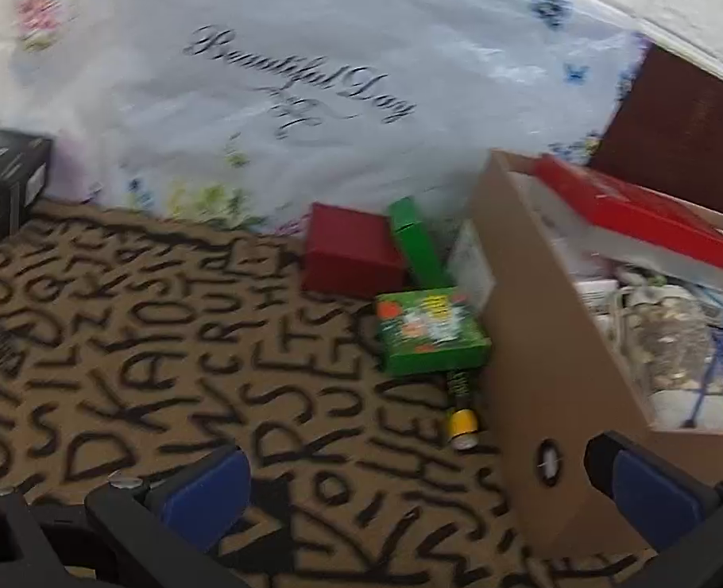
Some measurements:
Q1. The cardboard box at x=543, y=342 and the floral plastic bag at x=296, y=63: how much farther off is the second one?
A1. 9.3 centimeters.

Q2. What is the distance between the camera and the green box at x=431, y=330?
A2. 38.4 centimeters.

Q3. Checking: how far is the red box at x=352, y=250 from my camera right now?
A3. 43.1 centimeters.

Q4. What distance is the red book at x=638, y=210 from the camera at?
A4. 33.4 centimeters.

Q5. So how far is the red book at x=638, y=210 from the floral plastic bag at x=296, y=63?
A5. 26.4 centimeters.

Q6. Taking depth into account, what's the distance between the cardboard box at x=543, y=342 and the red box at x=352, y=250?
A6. 16.5 centimeters.

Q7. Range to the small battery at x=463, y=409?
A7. 35.8 centimeters.

